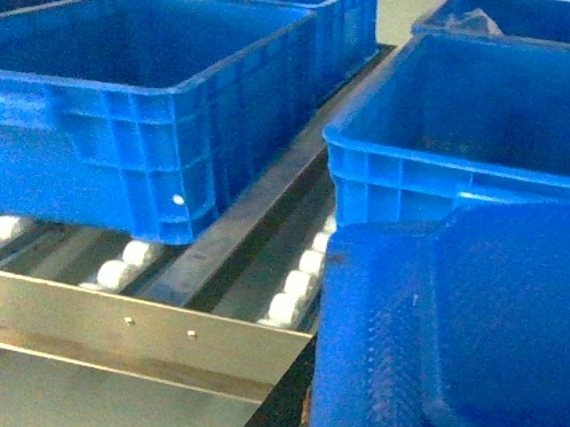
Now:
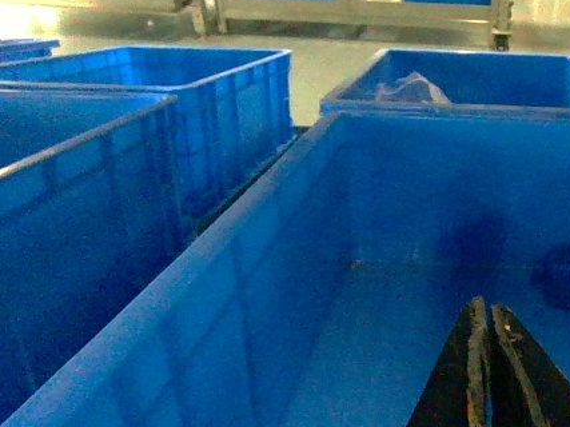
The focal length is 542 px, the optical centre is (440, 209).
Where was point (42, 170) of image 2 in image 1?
[260, 50]
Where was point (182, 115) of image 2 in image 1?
[314, 26]
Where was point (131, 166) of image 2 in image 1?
[291, 56]
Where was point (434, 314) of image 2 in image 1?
hidden
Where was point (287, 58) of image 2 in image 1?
out of view
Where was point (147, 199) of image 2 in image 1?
[296, 79]
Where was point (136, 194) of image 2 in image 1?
[292, 75]
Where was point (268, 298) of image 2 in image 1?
[386, 130]
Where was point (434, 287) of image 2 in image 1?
[475, 158]
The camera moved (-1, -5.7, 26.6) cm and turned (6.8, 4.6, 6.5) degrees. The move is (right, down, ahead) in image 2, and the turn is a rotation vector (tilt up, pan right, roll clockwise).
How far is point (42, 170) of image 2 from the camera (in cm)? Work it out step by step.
Same point in image 1: (260, 50)
Lens distortion: small
With the camera's turn undone = (260, 50) rotated by (-6.8, -4.6, -6.5) degrees = (202, 138)
Disparity in x = 202 - 42 = 160 px
Pixels from centre = 202 - 440 = -238 px
Depth = (focal length · move right - pixels from centre · move ahead) / disparity = (542 · (-1) - (-238) · 26.6) / 160 = (-542 - (-6330.8)) / 160 = 5788.8 / 160 = 36.2 cm
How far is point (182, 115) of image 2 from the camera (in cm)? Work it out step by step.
Same point in image 1: (314, 26)
Lens distortion: small
With the camera's turn undone = (314, 26) rotated by (-6.8, -4.6, -6.5) degrees = (256, 109)
Disparity in x = 256 - 182 = 74 px
Pixels from centre = 256 - 440 = -184 px
Depth = (focal length · move right - pixels from centre · move ahead) / disparity = (542 · (-1) - (-184) · 26.6) / 74 = (-542 - (-4894.4)) / 74 = 4352.4 / 74 = 58.8 cm
